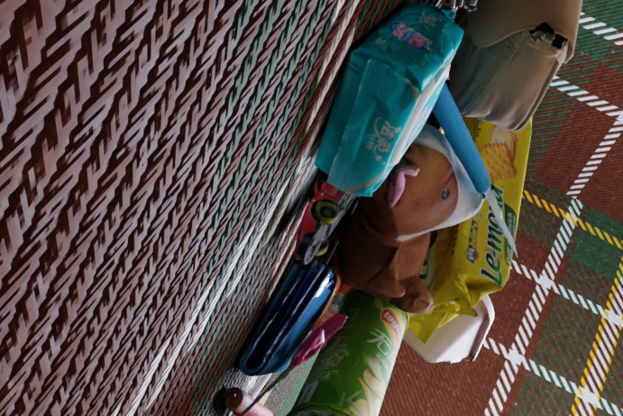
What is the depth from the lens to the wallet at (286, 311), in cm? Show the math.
Opposite edges: (319, 262), (254, 376)
True size across the view ≈ 11.1 cm
Size in the image = √((319 - 254)² + (376 - 262)²) = 131 px
Focal length ≈ 830 px
Depth = focal length × true size / size in the image = 830 × 11.1 / 131 = 70.3 cm
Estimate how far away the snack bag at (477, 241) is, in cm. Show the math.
Opposite edges: (486, 122), (424, 342)
True size across the view ≈ 23.4 cm
Size in the image = √((486 - 424)² + (342 - 122)²) = 229 px
Depth = focal length × true size / size in the image = 830 × 23.4 / 229 = 84.8 cm
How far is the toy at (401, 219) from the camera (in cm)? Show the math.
Opposite edges: (437, 127), (355, 290)
True size across the view ≈ 15.7 cm
Size in the image = √((437 - 355)² + (290 - 127)²) = 182 px
Depth = focal length × true size / size in the image = 830 × 15.7 / 182 = 71.6 cm
